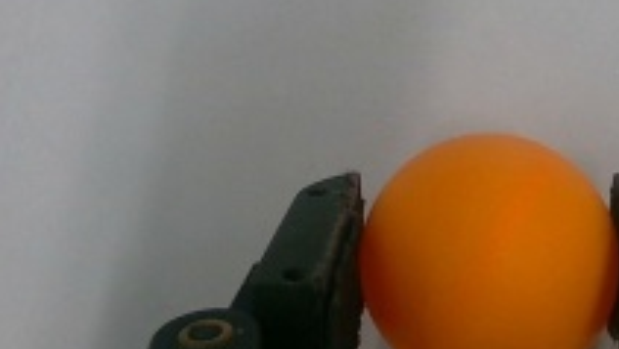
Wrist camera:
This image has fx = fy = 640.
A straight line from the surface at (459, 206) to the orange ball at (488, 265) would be 9 millimeters long.
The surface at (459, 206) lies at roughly 78 millimeters from the camera.
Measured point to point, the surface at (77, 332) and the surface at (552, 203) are 108 millimeters apart.
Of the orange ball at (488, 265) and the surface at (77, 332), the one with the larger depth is the surface at (77, 332).
